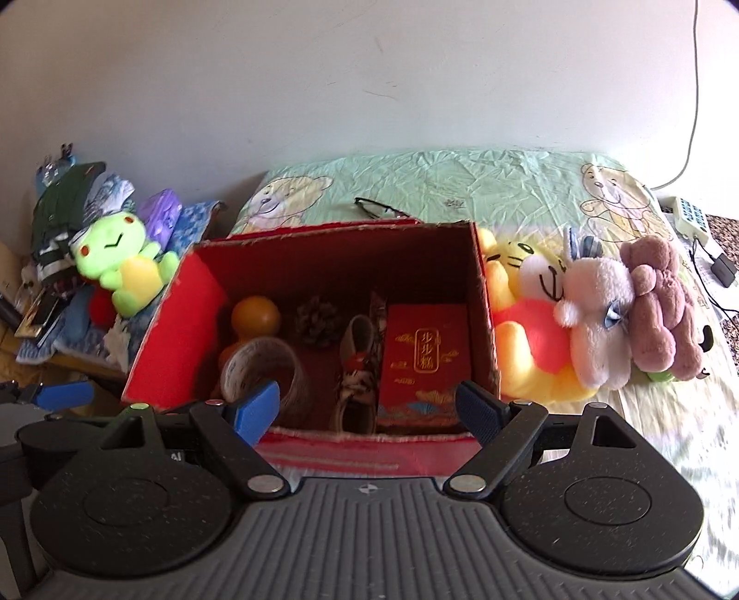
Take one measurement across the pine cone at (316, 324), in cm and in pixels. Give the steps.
Physical span ≈ 5.0 cm
Opposite edges: (305, 344), (331, 302)
Apparent span = √((331 − 305)² + (344 − 302)²) = 49 px
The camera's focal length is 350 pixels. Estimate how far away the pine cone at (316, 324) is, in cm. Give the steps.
Depth = focal length × physical span / apparent span = 350 × 5.0 / 49 = 35.7 cm
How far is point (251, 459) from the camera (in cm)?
6.3
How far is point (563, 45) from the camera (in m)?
0.395
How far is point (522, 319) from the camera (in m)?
0.273
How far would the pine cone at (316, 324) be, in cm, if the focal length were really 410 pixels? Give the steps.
Depth = focal length × physical span / apparent span = 410 × 5.0 / 49 = 41.8 cm
